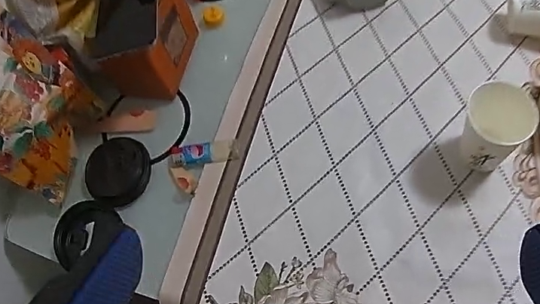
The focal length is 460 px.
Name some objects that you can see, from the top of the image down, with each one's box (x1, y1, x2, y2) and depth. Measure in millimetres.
- white paper cup: [460, 81, 539, 172]; 440 mm
- black round lid: [84, 137, 151, 208]; 495 mm
- black round lid: [53, 200, 124, 270]; 452 mm

